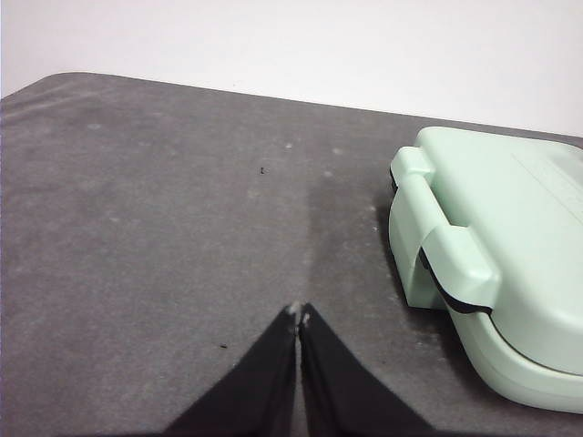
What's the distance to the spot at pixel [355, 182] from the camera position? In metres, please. 0.465 metres
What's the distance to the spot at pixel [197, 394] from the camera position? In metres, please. 0.225 metres
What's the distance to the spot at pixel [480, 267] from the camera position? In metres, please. 0.224 metres
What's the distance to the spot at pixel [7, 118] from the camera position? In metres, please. 0.482 metres
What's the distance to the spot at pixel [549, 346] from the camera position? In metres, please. 0.196 metres
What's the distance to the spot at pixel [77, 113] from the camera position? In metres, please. 0.524 metres
